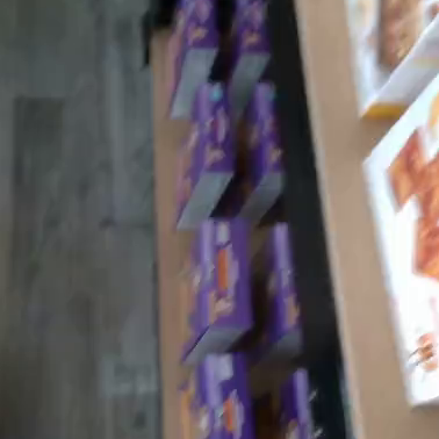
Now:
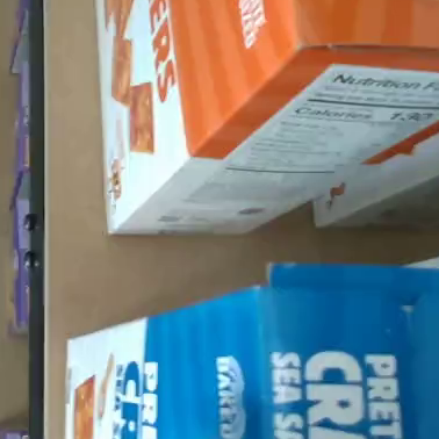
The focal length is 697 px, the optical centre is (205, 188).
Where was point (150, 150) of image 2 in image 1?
out of view
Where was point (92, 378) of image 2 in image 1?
out of view
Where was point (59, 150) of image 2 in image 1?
[357, 323]
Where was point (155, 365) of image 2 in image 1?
out of view
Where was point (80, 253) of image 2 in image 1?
[391, 425]
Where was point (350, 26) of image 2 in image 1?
out of view
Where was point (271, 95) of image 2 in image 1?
out of view
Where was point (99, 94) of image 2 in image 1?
[382, 268]
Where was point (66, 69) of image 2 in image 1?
[351, 246]
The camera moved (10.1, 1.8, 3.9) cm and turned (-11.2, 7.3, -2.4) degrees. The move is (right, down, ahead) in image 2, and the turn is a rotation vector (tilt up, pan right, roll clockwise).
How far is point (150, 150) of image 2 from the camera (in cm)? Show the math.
Same point in image 1: out of view, so can't triangulate
Estimated depth ≈ 26.2 cm
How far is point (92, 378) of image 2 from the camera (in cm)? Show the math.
Same point in image 1: out of view, so can't triangulate
Estimated depth ≈ 26.0 cm
